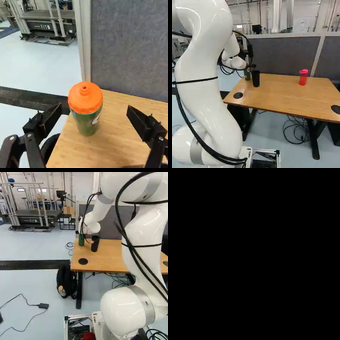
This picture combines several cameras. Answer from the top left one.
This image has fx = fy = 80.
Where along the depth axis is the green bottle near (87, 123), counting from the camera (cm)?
19.1 cm
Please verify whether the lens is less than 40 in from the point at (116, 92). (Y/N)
Y
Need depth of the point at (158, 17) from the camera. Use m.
0.196 m
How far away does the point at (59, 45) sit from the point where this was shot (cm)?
248.3 cm
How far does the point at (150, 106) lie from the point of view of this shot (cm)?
33.7 cm
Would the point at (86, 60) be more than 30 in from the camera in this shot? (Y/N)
N
